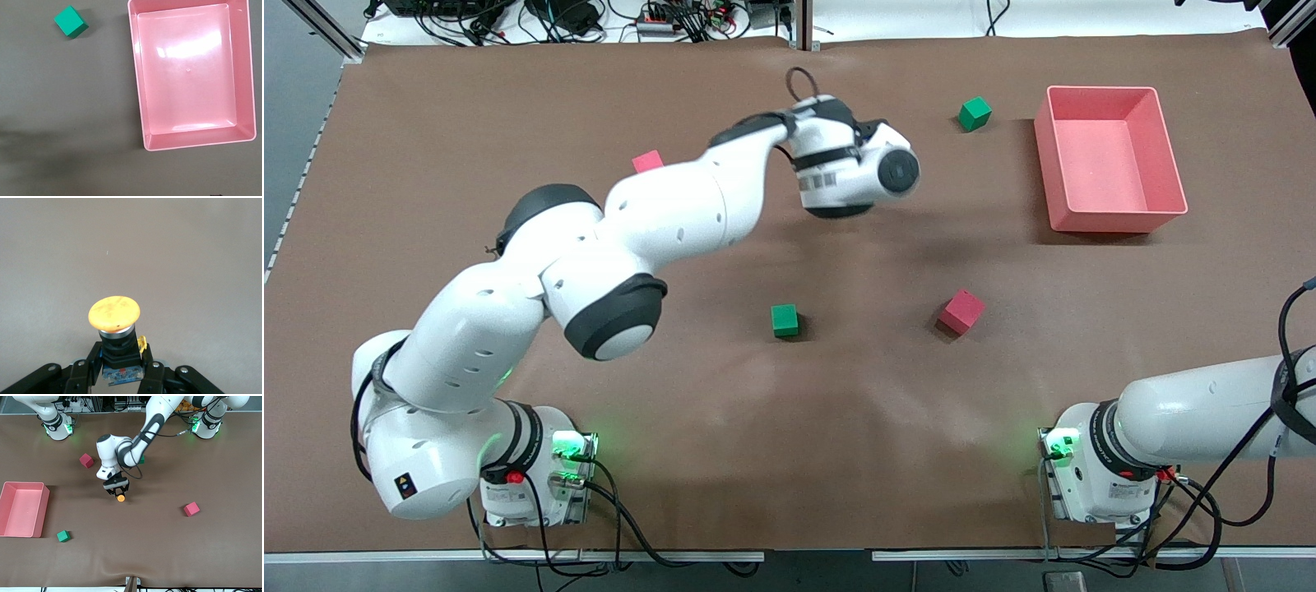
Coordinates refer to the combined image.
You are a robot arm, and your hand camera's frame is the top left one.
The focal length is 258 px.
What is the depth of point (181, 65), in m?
0.623
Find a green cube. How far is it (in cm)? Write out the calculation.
Position in the image: (71, 21)
Edge pixels: (61, 30), (80, 15)
Span in pixels = sqrt((80 - 61)^2 + (30 - 15)^2) = 24 px
True span ≈ 5.2 cm
Distance from the camera = focal length * true span / span in pixels = 258 * 5.2 / 24 = 55.9 cm
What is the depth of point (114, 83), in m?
0.636
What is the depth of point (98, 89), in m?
0.639
